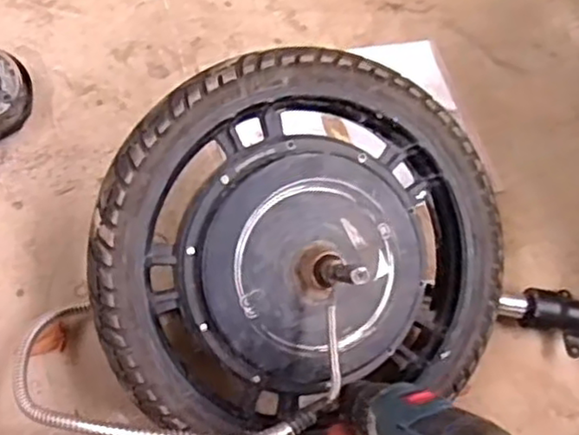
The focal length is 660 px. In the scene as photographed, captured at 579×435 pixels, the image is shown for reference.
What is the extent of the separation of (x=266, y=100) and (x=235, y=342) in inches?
8.39

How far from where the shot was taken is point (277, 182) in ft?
1.916

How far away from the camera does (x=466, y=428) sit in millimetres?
410

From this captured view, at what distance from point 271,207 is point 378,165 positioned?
11.6cm

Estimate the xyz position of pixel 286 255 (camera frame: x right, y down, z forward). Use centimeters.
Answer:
(-0.6, 3.4, 59.0)

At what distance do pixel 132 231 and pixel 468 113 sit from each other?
552mm

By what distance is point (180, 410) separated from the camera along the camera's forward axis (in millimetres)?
558

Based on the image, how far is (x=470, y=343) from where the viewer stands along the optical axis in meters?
0.657

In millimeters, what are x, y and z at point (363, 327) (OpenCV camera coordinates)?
(62, 100, 611)

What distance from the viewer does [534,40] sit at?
102.0 centimetres

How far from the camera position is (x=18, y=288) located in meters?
0.653

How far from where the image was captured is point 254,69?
0.585 metres

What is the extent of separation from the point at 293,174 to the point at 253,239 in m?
0.067

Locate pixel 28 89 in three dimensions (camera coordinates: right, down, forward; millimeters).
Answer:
(-311, -153, 753)

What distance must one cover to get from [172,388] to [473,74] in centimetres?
62.4

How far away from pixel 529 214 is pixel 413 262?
280mm

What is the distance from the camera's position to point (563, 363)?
780 millimetres

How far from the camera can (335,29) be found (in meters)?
0.936
